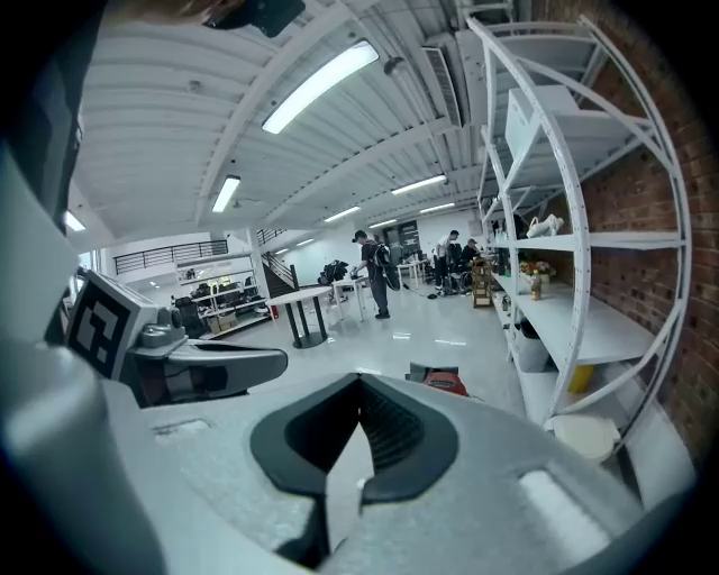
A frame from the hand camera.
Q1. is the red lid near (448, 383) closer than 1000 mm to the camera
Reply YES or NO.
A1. YES

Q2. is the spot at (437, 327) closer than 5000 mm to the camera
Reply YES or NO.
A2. YES

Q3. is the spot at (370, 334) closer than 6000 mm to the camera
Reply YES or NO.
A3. YES

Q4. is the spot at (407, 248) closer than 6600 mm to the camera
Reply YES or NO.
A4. YES

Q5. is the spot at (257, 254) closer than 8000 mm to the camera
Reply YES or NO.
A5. YES

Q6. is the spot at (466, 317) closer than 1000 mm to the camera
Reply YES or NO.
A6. NO

